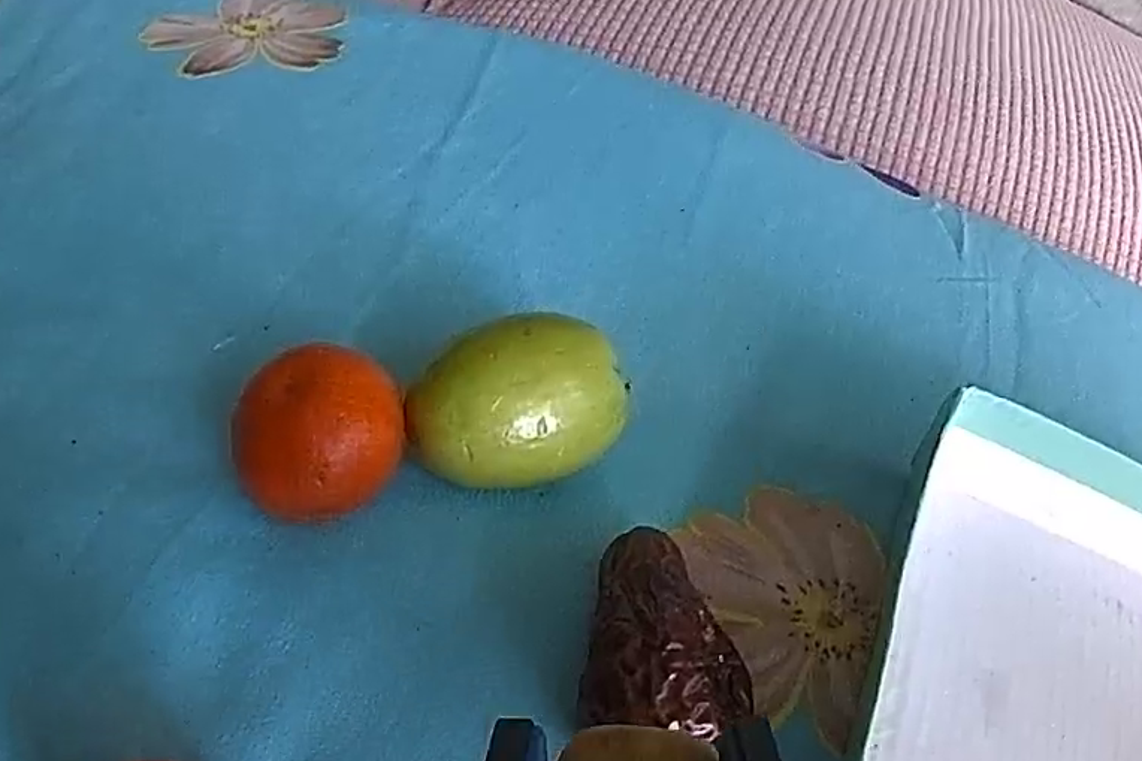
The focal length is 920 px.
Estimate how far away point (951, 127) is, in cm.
38.2
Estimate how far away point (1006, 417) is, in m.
0.215
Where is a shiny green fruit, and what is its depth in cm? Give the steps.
Position in the image: (522, 404)
Edges: (412, 443), (616, 366)
Span in pixels = √((616 - 412)² + (443 - 366)²) = 218 px
Real span ≈ 4.8 cm
Distance from the camera = focal length · real span / span in pixels = 920 · 4.8 / 218 = 20.3 cm
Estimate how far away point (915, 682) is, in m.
0.195
